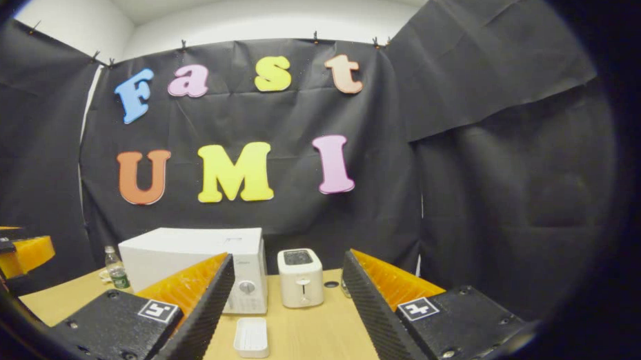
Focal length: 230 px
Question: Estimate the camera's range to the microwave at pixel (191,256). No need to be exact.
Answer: Approximately 49 cm

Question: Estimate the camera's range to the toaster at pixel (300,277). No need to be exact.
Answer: Approximately 59 cm

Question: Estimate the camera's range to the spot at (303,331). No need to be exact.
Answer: Approximately 47 cm

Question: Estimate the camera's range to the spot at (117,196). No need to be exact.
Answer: Approximately 74 cm

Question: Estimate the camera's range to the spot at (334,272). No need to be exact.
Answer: Approximately 93 cm

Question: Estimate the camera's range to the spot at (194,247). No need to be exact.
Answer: Approximately 53 cm

